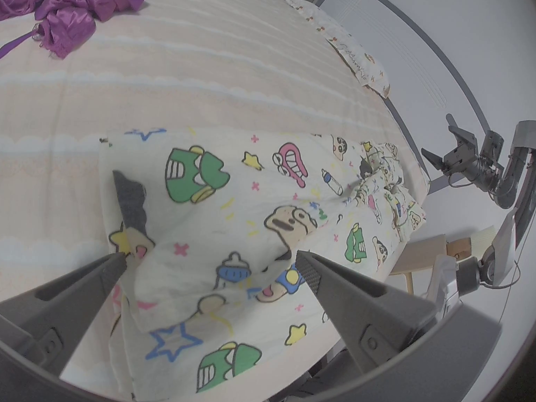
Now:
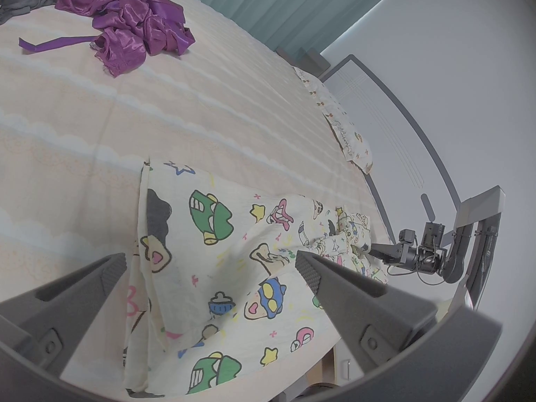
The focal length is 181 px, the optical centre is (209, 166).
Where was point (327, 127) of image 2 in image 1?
[333, 52]
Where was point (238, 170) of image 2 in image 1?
[229, 116]
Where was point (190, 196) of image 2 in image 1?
[166, 161]
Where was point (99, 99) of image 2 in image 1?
[49, 87]
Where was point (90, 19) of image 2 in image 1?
[32, 14]
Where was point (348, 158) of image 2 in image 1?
[363, 83]
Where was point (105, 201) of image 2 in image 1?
[70, 195]
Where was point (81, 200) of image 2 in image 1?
[46, 201]
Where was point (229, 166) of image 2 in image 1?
[216, 114]
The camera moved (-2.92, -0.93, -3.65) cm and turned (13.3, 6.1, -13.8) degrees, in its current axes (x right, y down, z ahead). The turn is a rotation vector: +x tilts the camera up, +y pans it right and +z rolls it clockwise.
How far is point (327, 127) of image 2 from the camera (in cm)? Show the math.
Match in image 1: (333, 52)
Lens distortion: too large to triangulate
Depth by eye ≈ 75.6 cm
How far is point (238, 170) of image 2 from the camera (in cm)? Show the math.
Match in image 1: (229, 116)
Lens distortion: small
Without the rotation = (229, 116) rotated by (-13.3, -6.1, 13.8) degrees = (215, 163)
Shift in x = 215 − 238 = -23 px
Pixels from centre = 215 − 209 = 6 px
Depth = (focal length × move right − pixels from centre × move ahead) ÷ shift = (181 × (-2.92) − 6 × (-3.65)) ÷ (-23) = (-528.52 − (-21.9)) ÷ (-23) = -506.62 ÷ (-23) = 22.0 cm
